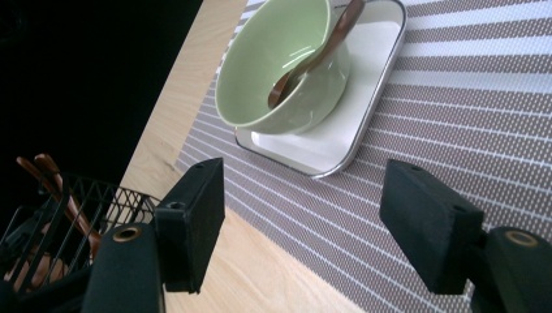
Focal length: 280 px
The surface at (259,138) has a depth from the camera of 29.9 centimeters.
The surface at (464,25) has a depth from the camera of 19.0 centimeters.
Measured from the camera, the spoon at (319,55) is 18.0 centimeters away.
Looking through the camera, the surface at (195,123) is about 42.2 centimeters away.
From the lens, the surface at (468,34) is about 18.6 centimeters away.
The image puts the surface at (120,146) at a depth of 104.5 centimeters.
